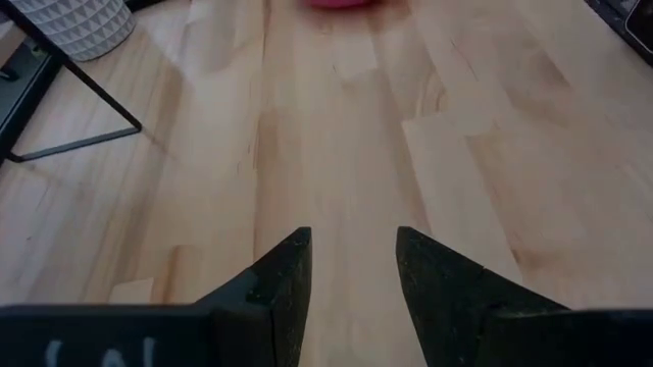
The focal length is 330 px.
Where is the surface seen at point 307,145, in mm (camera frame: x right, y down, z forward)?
(-20, -39, 314)

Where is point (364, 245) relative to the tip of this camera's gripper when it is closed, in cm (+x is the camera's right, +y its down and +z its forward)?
(1.6, 2.4, 13.6)

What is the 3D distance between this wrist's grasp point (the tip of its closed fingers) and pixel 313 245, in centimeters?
15.0

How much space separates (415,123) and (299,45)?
7.78 inches

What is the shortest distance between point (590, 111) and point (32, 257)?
524 millimetres

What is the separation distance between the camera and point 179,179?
0.33m

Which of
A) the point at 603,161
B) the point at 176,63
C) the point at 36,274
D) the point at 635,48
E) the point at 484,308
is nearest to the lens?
the point at 484,308

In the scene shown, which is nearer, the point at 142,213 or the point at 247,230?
the point at 247,230

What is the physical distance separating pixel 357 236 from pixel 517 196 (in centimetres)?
11.9

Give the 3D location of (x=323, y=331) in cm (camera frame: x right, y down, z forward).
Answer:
(-0.3, 9.7, 22.0)

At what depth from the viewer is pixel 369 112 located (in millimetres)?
313

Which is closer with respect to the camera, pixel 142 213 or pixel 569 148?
pixel 569 148

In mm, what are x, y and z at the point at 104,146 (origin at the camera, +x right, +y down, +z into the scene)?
(-280, -51, 409)

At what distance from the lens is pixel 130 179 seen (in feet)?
1.18

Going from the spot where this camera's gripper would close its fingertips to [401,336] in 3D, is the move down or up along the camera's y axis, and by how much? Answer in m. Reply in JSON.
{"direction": "down", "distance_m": 0.075}

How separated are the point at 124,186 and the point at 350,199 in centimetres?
25.4

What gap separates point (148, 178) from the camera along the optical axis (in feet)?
1.15

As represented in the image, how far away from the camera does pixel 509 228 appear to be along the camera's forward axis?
8.87 inches

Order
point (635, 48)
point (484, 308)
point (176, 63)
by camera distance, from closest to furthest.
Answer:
point (484, 308)
point (635, 48)
point (176, 63)

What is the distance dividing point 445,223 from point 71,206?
15.18 inches

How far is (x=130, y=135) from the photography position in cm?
40.6

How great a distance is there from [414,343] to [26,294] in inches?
13.63

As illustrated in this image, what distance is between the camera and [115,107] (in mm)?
380

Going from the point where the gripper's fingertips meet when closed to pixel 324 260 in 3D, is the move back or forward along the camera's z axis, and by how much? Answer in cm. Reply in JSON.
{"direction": "forward", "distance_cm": 13.8}

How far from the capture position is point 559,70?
0.29 metres

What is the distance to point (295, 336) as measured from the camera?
8.0 cm
